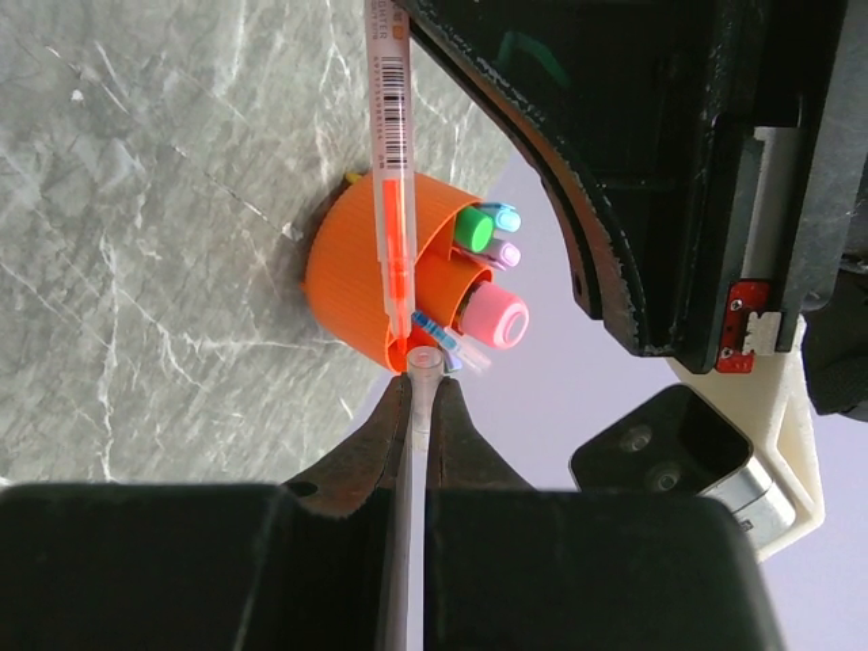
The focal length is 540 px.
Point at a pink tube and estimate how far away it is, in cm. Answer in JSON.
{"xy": [494, 318], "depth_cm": 38.0}
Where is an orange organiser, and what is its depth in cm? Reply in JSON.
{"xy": [339, 271], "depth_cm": 36.5}
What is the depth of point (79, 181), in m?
0.234
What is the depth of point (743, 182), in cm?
10.0
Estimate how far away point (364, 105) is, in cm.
37.7
